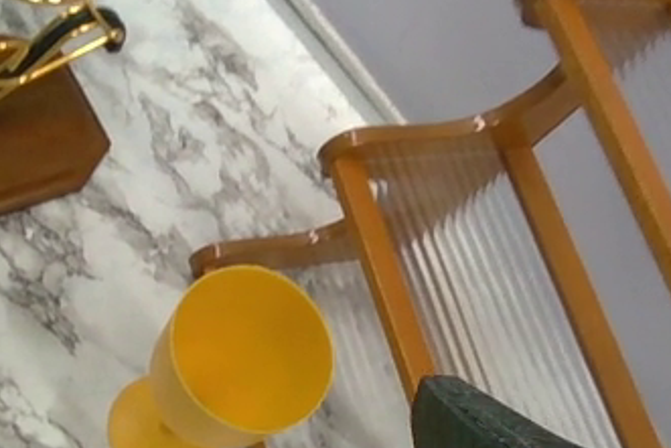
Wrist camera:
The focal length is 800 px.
The yellow goblet near (x=244, y=359) is positioned to the gripper's right.
Looking down the gripper's axis, the fingertips are behind the yellow goblet near (x=244, y=359) by 16.6 cm.
